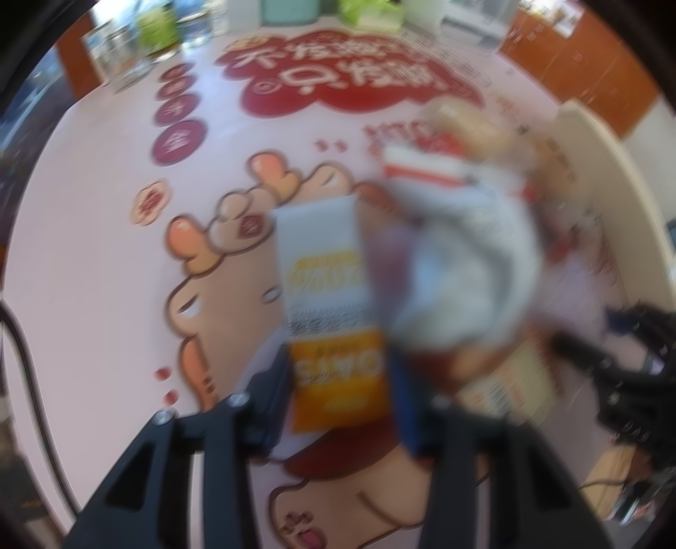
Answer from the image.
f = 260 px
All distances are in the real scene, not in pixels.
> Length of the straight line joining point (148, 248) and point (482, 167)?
207 mm.
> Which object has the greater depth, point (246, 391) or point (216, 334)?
Point (216, 334).
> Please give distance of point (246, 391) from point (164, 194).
155 mm.
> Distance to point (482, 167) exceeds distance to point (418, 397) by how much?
35 mm.
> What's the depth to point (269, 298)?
137 mm.
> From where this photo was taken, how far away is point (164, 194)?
151 mm.
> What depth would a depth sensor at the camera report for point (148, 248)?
138 mm.
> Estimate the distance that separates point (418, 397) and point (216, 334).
105 mm.
